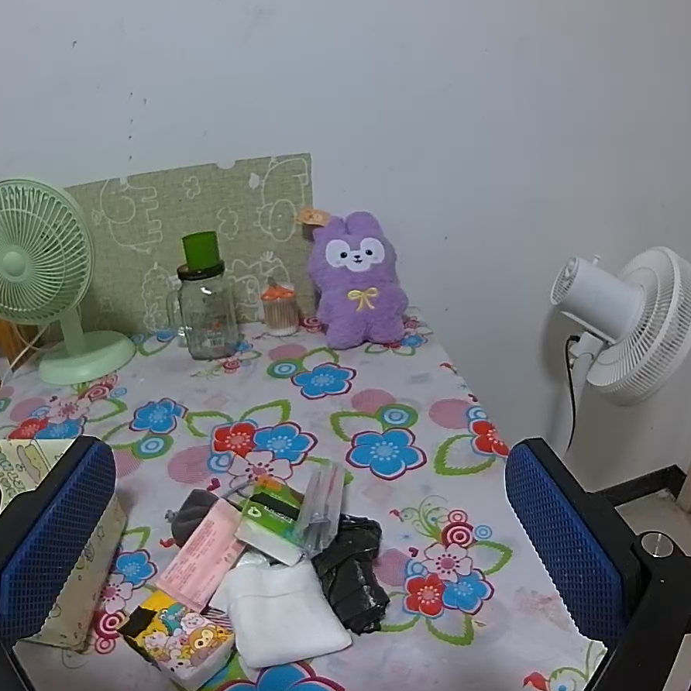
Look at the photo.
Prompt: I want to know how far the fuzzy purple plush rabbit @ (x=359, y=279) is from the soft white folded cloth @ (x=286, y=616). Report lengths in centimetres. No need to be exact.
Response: They're about 51 cm apart.

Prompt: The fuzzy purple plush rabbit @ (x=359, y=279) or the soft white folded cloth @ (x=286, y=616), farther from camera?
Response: The fuzzy purple plush rabbit is further away.

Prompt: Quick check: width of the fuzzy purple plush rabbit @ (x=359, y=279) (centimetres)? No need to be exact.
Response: About 13 cm, judging by the image.

